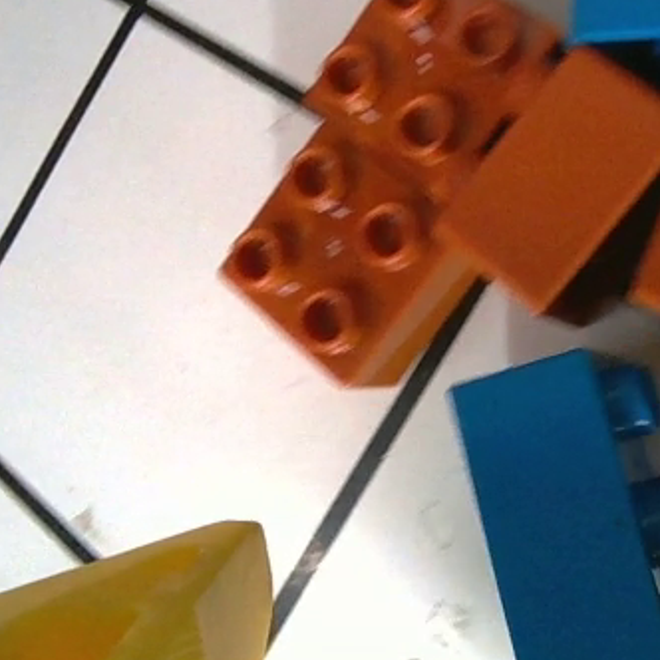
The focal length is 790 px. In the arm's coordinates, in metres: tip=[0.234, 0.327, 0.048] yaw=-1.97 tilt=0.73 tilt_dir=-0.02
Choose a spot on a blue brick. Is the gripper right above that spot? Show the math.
Blue brick: at (579, 549)
Going straight down, the gripper lands at: (477, 553)
Gap right in the image ≈ 0.013 m
Gap up in the image ≈ 0.000 m
Image right, in the arm's axes = (cos(yaw), sin(yaw)) = (cos(-1.97), sin(-1.97)) = (-0.389, -0.921)
Image up, in the arm's axes = (-sin(yaw), cos(yaw)) = (0.921, -0.389)
Move = gap right × image right + gap up × image up = 0.013 × (-0.389, -0.921) + 0.000 × (0.921, -0.389) = (-0.005, -0.012) m
Goal = tip + move = (0.234, 0.327) + (-0.005, -0.012) = (0.229, 0.315) m
Length of the move = √((-0.005)² + (-0.012)²) = 0.013 m
Lined up (within 0.02 m)? 0.013 < 0.02, so yes
